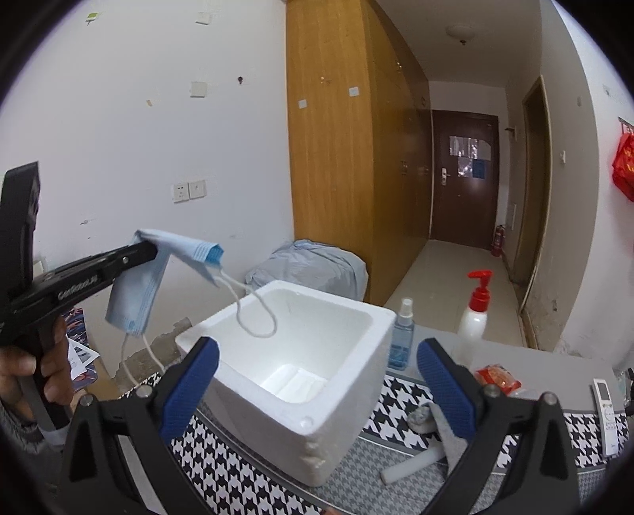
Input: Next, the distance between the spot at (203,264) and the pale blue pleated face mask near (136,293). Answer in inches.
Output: roughly 3.1 in
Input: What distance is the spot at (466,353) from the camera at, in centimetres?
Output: roughly 26.8 cm
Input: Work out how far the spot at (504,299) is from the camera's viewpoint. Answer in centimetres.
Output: roughly 181.5 cm
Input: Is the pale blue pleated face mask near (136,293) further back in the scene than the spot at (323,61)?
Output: no
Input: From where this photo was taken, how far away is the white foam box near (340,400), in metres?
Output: roughly 0.158 m
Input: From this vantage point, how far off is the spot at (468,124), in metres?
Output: roughly 2.539 m
